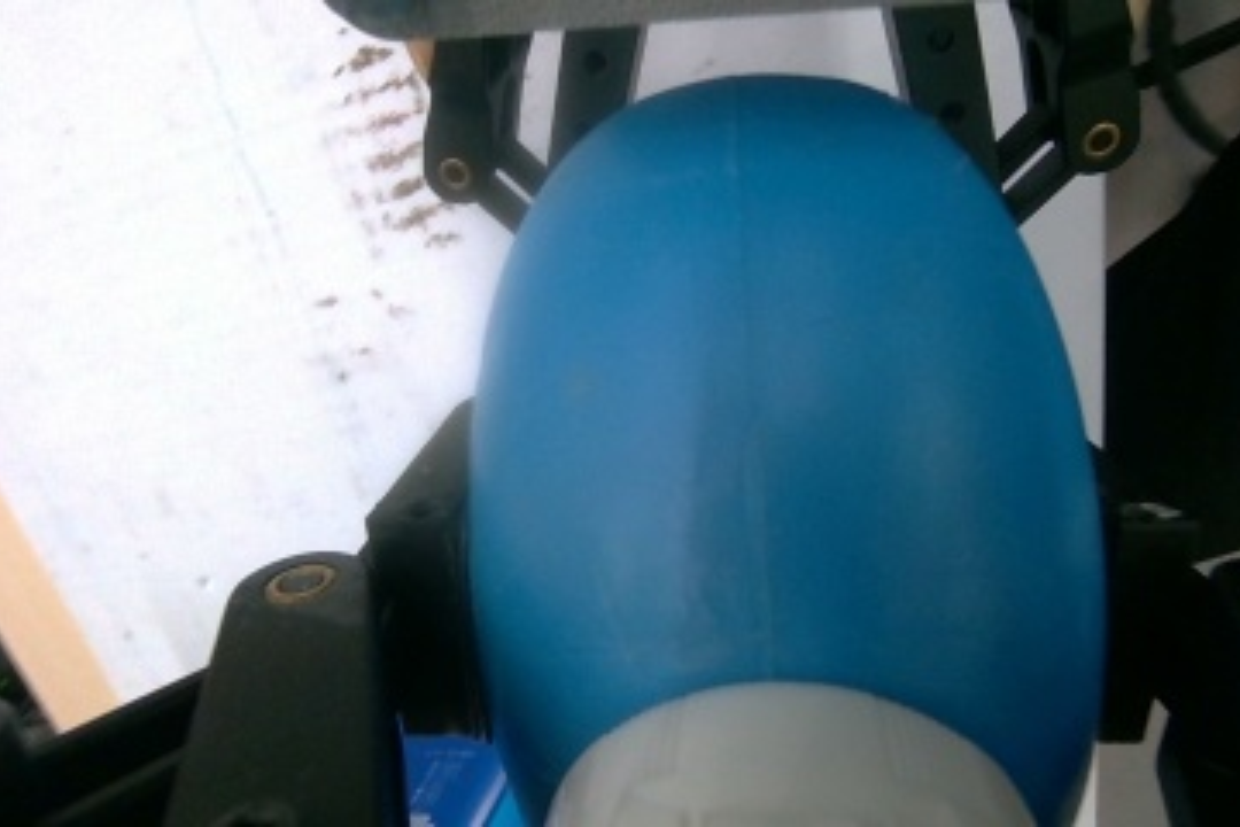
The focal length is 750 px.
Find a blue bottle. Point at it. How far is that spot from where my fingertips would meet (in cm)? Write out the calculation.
Where the fingertips would meet: pixel (740, 457), depth ≈ 11.2 cm
Blue bottle: pixel (783, 429), depth ≈ 6.5 cm
Ahead = object depth - fingertip depth = 6.5 - 11.2 = -4.7 cm
Right of the fingertips ≈ -0.1 cm
Down from the fingertips ≈ -0.5 cm
Straight-line distance = √(ahead² + right² + down²) = √((-4.7)² + (-0.1)² + (-0.5)²) = 4.7 cm
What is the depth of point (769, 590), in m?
0.063
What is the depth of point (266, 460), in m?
0.332
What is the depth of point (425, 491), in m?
0.081
